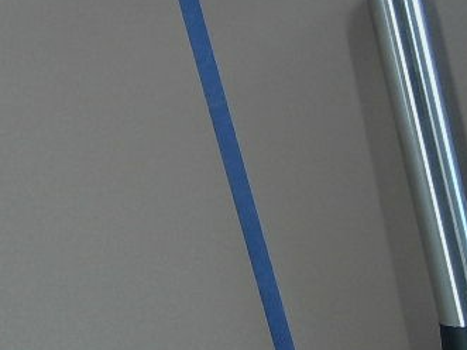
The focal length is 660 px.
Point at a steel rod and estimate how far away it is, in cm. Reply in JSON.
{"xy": [438, 189], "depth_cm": 32.0}
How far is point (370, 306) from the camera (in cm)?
33.9
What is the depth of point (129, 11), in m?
0.331
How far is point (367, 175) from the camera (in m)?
0.335
